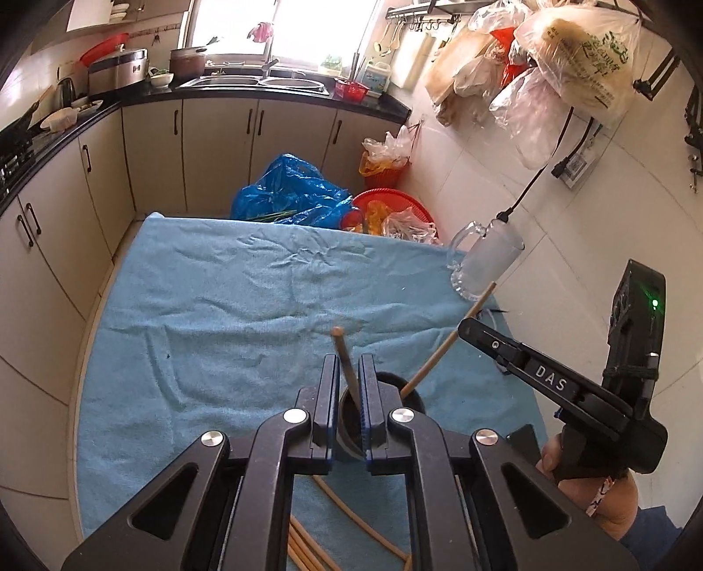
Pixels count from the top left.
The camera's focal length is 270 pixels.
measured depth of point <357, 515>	0.222 m
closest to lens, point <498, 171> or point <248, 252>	point <248, 252>
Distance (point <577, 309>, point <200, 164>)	1.575 m
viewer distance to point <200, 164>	1.103 m
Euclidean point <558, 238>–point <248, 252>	0.647 m
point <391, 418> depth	0.076 m
